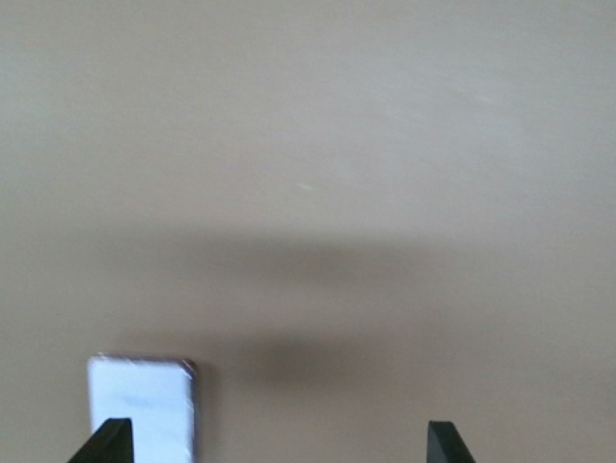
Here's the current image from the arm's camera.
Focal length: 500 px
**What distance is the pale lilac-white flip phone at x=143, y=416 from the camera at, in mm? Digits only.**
355

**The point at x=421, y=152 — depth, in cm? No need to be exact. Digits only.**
33

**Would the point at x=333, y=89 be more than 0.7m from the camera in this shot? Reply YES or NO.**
NO.

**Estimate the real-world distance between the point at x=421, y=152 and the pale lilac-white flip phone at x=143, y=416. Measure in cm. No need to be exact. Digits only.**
27

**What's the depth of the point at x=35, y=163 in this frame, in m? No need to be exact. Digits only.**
0.35

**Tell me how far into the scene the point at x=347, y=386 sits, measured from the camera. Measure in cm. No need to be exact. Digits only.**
35

